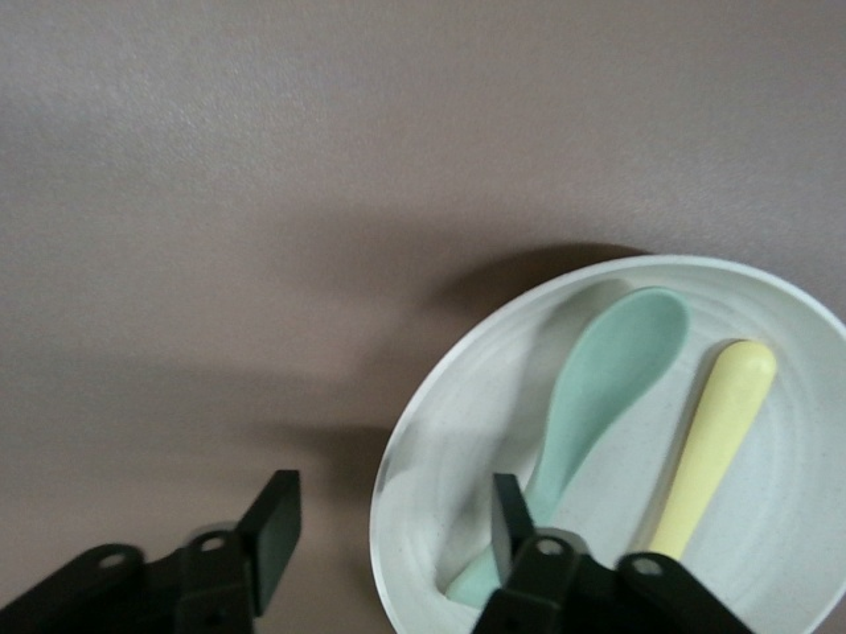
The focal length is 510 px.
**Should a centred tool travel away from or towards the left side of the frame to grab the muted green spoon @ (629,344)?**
Away from.

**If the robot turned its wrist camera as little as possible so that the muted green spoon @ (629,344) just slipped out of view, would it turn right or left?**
Left.

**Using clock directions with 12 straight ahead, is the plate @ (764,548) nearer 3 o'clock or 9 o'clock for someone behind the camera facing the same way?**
3 o'clock.

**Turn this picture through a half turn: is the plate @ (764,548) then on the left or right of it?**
Left.

